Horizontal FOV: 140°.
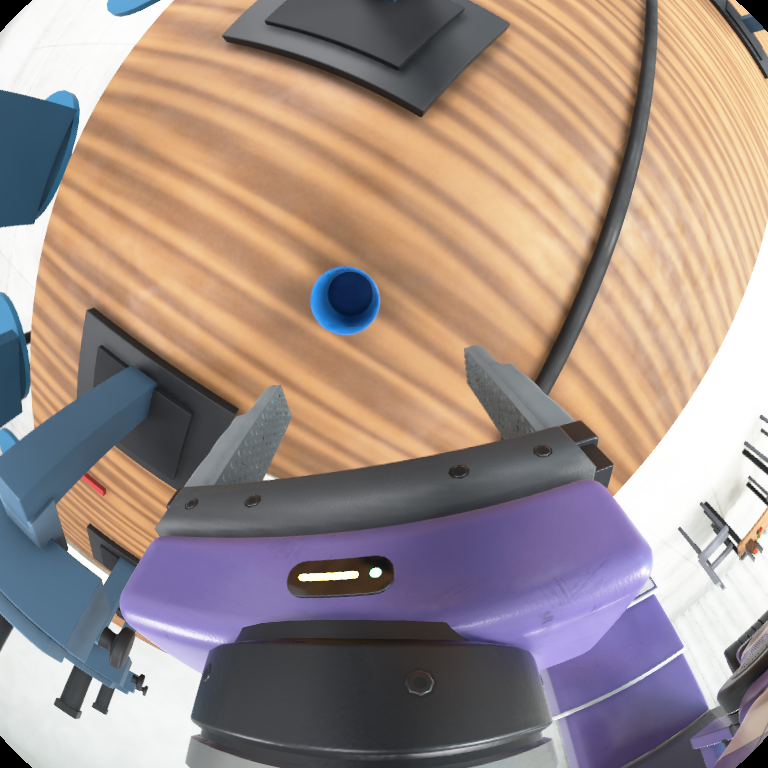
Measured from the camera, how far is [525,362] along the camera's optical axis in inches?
13.91

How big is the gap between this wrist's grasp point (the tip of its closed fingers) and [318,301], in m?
0.13

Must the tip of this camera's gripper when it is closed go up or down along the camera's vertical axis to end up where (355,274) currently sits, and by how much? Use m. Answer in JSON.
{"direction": "up", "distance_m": 0.111}

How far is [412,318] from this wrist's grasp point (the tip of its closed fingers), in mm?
166

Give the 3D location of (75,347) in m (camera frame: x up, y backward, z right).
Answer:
(0.058, -0.325, -0.491)

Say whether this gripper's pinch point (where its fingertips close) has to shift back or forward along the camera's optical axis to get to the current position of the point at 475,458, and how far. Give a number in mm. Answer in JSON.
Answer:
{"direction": "back", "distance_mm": 116}

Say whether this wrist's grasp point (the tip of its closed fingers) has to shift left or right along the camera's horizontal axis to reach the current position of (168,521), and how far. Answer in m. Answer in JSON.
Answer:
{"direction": "left", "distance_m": 0.052}

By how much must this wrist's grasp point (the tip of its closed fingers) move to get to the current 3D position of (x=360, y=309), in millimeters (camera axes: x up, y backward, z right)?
(77, -132, -18)

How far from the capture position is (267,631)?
0.03m

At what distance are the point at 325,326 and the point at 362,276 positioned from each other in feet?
0.25

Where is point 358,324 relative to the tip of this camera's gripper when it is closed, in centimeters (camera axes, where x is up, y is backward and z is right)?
(5.5, -10.1, -1.8)

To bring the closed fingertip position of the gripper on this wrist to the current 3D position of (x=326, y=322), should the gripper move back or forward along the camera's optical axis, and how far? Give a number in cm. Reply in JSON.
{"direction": "forward", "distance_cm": 9.1}

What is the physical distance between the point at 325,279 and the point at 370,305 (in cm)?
5.8

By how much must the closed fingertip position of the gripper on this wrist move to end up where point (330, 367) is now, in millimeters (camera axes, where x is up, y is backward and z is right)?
(19, -166, -55)

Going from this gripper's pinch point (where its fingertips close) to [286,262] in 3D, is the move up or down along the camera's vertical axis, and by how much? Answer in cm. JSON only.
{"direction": "up", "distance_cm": 12.9}

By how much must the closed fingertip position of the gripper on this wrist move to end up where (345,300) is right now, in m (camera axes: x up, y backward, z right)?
(0.086, -0.128, -0.034)

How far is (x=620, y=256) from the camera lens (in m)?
0.30

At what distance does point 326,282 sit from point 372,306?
5.0 cm

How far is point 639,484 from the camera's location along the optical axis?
1.69 metres

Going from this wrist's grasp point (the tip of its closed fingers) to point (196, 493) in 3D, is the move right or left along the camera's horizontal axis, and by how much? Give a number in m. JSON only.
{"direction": "left", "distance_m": 0.048}
